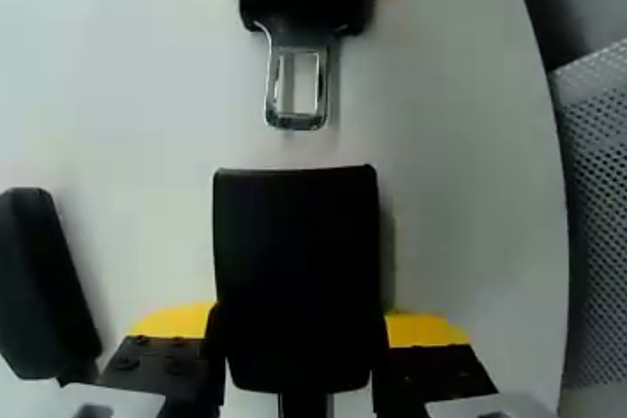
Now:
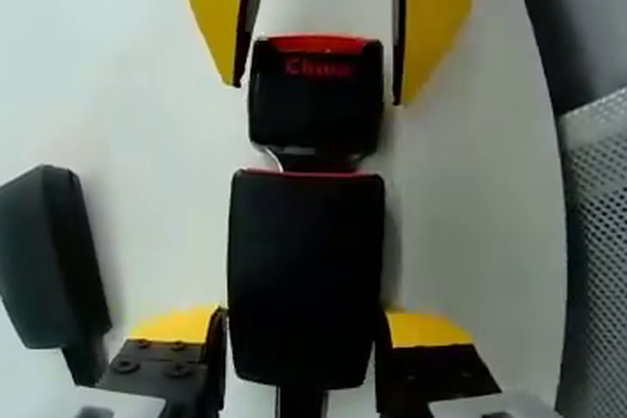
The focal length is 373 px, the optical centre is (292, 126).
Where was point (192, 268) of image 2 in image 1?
[179, 282]
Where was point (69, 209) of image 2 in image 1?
[43, 227]
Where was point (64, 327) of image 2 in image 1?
[54, 353]
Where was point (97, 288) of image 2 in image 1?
[83, 307]
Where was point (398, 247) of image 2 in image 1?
[395, 246]
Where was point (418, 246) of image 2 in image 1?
[415, 243]
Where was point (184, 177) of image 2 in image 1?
[161, 184]
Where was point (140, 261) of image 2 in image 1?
[123, 277]
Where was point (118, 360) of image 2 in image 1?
on the gripper
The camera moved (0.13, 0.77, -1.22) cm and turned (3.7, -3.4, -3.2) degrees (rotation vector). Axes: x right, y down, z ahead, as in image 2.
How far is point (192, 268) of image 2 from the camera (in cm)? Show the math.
In image 1: (179, 282)
Lens distortion: too large to triangulate
Depth: about 14.0 cm
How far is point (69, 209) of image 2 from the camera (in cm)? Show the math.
In image 1: (43, 227)
Lens distortion: too large to triangulate
Depth: about 13.9 cm
